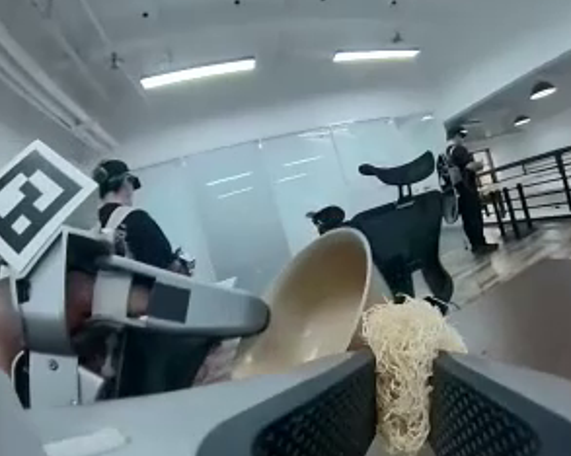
Operator: Depth to point column 338, row 57, please. In meters, please.
Robot: About 3.2m
Operator: What's the as-the-crow-flies distance from the scrubber at column 408, row 365 to point column 540, row 355? In meters, please.
Robot: About 0.3m
Operator: For this image, determine the depth of point column 320, row 100. In meters, please.
Robot: About 4.3m
Operator: Measure point column 416, row 88 to point column 338, row 57, straight line. In meters, please.
Robot: About 2.1m
